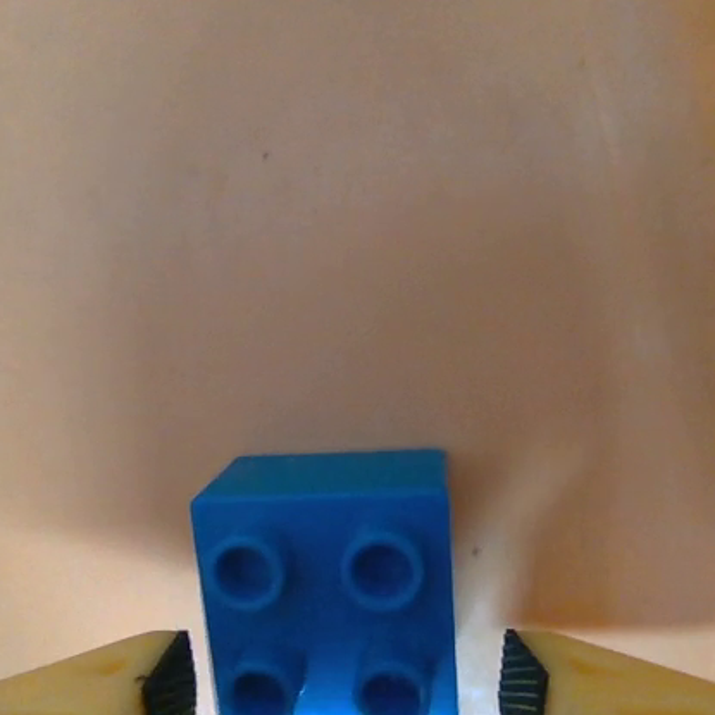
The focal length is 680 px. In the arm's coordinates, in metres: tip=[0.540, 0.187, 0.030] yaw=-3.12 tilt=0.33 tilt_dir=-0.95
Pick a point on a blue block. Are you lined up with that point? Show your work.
Blue block: pixel (323, 548)
Where the gripper would land: (349, 664)
Offset right in the picture ≈ -0.003 m
Offset up in the picture ≈ 0.020 m
Picture right, in the arm's axes = (cos(yaw), sin(yaw)) = (cos(-3.12), sin(-3.12)) = (-1.000, -0.022)
Picture up, in the arm's axes = (-sin(yaw), cos(yaw)) = (0.022, -1.000)
Move = offset right × picture right + offset up × picture up = -0.003 × (-1.000, -0.022) + 0.020 × (0.022, -1.000) = (0.003, -0.020) m
Goal = tip + move = (0.540, 0.187) + (0.003, -0.020) = (0.543, 0.167) m
Distance to move = √(0.003² + (-0.020)²) = 0.02022 m
Lined up (within 0.02 m)? 0.02022 ≥ 0.02, so no
